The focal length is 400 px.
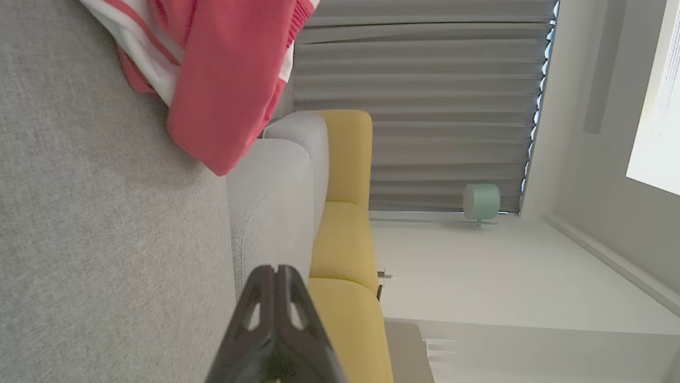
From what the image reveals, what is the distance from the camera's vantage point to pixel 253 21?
0.538 feet

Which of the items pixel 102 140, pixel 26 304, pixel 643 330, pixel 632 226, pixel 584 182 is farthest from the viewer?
pixel 584 182

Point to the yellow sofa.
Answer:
(346,253)

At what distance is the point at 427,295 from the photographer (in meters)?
2.25

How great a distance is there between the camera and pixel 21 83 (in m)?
0.13

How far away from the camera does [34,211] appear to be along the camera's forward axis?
0.428ft

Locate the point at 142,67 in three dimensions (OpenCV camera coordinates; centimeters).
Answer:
(-9.4, -6.0, 18.8)

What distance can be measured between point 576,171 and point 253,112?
368.6 centimetres

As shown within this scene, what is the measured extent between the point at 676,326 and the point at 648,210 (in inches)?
32.99

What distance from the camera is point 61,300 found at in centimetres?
14.1

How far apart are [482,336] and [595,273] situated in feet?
3.42

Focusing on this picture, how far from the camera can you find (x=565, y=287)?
2.41 m

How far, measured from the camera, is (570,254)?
9.457ft

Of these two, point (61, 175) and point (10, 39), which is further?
point (61, 175)

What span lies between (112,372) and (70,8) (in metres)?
0.17

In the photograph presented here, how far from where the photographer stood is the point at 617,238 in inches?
113.11

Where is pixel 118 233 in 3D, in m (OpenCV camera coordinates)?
(-0.111, 0.020, 0.188)

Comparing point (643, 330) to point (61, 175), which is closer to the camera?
point (61, 175)
